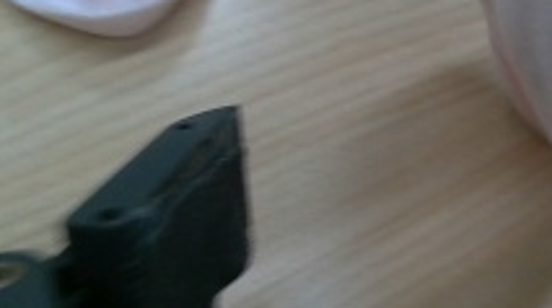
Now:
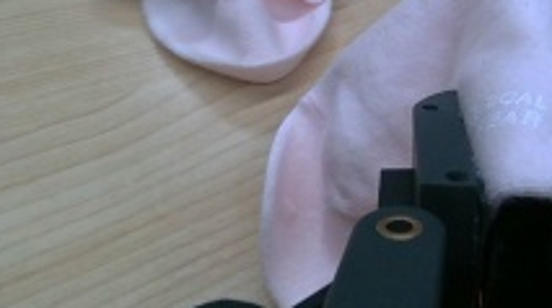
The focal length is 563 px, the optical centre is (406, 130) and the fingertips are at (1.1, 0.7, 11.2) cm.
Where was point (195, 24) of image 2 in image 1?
out of view
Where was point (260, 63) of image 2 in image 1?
[111, 13]
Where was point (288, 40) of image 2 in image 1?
out of view
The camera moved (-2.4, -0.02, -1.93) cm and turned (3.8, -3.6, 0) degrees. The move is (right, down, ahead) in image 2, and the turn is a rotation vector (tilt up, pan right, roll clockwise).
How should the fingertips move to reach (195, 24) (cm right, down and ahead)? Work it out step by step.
In image 1: out of view, so can't triangulate
Estimated depth ≈ 18.9 cm
Right of the camera = (x − centre x) × depth / focal length = (195 − 406) × 18.9 / 563 = -7.1 cm
Down from the camera = (y − centre y) × depth / focal length = (24 − 130) × 18.9 / 563 = -3.6 cm
Offset = (right, down, depth) − fingertips = (-7.1, -3.6, 18.9) − (1.1, 0.7, 11.2) = (-8.2, -4.3, 7.7) cm
Between the fingers? no
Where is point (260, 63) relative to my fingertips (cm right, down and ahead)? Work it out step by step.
In image 1: (111, 13)
Lens distortion: small
Without the rotation = (111, 13) rotated by (-3.8, 3.6, 0) degrees = (158, 54)
Shift in x = 158 − 260 = -102 px
Pixels from centre = 158 − 406 = -248 px
Depth = (focal length × move right − pixels from centre × move ahead) / shift = (563 × (-2.4) − (-248) × (-1.93)) / (-102) = (-1351.2 − 478.64) / (-102) = -1829.84 / (-102) = 17.9 cm
Right of the camera = (x − centre x) × depth / focal length = (260 − 406) × 17.9 / 563 = -4.6 cm
Down from the camera = (y − centre y) × depth / focal length = (63 − 130) × 17.9 / 563 = -2.1 cm
Offset = (right, down, depth) − fingertips = (-4.6, -2.1, 17.9) − (1.1, 0.7, 11.2) = (-5.7, -2.8, 6.7) cm
Between the fingers? no
